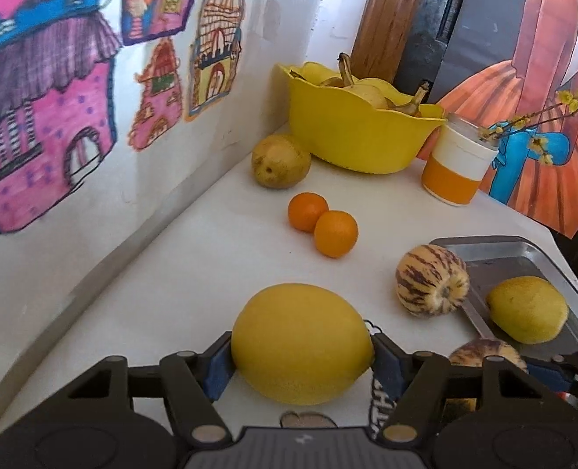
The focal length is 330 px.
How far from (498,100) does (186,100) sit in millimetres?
699

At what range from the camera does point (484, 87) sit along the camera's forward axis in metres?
0.573

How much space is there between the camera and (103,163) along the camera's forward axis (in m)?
0.128

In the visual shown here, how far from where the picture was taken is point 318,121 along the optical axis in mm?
332

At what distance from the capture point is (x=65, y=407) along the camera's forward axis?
0.183ft

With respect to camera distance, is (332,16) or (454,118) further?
(332,16)

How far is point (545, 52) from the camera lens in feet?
1.548

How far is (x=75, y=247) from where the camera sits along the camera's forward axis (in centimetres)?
12.4

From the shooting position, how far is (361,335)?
4.74 inches

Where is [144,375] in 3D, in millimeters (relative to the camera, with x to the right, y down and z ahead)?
(-45, 42, 86)

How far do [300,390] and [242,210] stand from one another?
0.575 ft

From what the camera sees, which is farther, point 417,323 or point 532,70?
point 532,70

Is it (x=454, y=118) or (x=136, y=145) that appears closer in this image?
(x=136, y=145)

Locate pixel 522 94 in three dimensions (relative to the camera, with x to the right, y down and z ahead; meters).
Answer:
(0.521, -0.335, 0.548)

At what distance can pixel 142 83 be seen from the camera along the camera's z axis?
133mm

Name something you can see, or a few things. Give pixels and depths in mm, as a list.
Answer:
- orange-and-white cup (456, 171): 356 mm
- greenish-yellow pear (528, 310): 185 mm
- large yellow melon (302, 342): 111 mm
- yellow bowl (359, 136): 322 mm

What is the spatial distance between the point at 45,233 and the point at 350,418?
0.164 m

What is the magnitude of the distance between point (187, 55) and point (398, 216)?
0.248 meters
